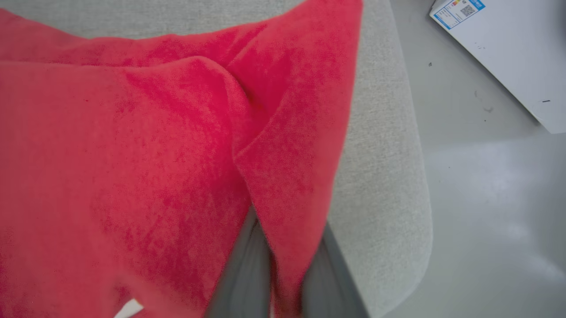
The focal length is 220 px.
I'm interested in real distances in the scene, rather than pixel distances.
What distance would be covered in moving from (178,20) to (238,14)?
0.138 feet

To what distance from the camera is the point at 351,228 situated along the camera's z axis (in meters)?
0.170

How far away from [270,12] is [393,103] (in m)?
0.126

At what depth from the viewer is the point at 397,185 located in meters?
0.183

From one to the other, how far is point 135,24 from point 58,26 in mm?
45

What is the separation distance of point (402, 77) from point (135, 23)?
214 mm

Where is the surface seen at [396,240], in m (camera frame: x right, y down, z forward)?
(0.096, 0.070, 0.179)

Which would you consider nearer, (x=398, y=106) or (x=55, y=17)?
(x=55, y=17)

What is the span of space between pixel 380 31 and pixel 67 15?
237 mm

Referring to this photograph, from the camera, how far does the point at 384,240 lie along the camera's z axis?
177 millimetres

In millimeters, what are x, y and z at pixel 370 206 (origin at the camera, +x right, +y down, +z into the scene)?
(72, 40, 175)

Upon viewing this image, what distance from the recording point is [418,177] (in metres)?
0.191

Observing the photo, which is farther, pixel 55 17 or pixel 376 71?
pixel 376 71

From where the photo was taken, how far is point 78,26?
12.9cm

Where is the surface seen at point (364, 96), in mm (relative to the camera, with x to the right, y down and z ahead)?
(69, -50, 180)

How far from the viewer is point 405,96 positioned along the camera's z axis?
19.4 centimetres

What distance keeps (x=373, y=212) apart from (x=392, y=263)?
4.7 centimetres

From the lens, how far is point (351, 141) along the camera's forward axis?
17.4 centimetres

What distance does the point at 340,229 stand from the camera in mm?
166

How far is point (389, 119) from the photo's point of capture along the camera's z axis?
185mm
